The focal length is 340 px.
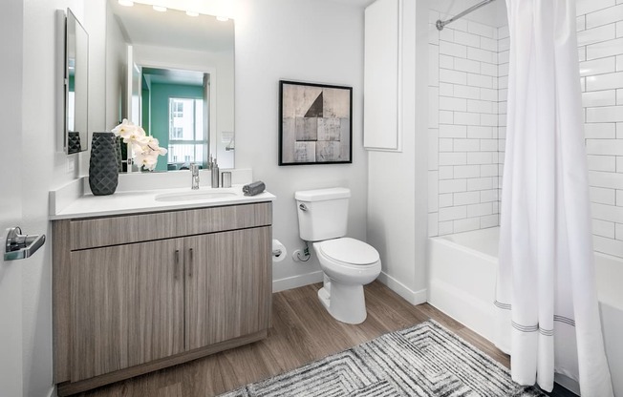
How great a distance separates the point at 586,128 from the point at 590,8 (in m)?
0.78

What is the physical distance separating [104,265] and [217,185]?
904mm

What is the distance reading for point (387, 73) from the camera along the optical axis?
2613 mm

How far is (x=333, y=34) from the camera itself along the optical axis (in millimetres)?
2773

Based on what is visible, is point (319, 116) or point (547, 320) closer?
point (547, 320)

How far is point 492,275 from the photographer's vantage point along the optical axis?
2057 millimetres

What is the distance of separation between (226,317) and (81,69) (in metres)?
1.56

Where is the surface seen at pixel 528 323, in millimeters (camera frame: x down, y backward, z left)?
(590, -1602, -1021)

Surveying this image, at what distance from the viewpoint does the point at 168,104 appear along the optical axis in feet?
7.42

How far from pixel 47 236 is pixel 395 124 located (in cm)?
219

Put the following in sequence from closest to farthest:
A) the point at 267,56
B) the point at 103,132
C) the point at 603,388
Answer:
the point at 603,388, the point at 103,132, the point at 267,56

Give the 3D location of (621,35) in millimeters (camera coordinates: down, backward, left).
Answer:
(-1008, -2111, -1919)

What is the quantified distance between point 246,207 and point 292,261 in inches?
40.6

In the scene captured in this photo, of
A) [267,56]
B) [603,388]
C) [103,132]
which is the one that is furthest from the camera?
[267,56]

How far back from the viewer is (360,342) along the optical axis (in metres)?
2.06

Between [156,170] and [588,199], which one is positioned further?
[156,170]

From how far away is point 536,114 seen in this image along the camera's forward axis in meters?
1.60

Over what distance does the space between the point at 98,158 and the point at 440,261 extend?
2.30 m

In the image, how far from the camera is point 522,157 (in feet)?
5.40

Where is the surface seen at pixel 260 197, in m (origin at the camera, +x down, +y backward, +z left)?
(-0.01, -1.98, 0.30)

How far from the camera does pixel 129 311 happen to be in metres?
1.66

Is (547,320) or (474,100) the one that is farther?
(474,100)

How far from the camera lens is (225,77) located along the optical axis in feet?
7.88
